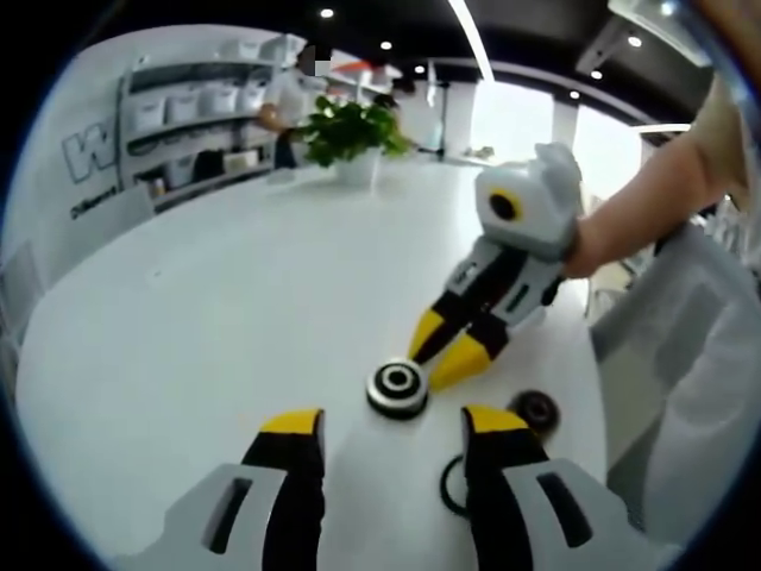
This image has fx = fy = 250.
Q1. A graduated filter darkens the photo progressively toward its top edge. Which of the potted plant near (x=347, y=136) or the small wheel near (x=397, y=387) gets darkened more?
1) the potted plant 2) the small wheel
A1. 1)

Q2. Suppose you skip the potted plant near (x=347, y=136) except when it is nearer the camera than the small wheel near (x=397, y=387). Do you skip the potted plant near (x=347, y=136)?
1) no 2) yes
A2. 2)

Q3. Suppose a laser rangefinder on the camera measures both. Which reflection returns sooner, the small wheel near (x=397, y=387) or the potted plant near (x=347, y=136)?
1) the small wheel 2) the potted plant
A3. 1)

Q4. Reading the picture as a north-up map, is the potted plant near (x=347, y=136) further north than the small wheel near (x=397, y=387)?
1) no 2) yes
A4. 2)

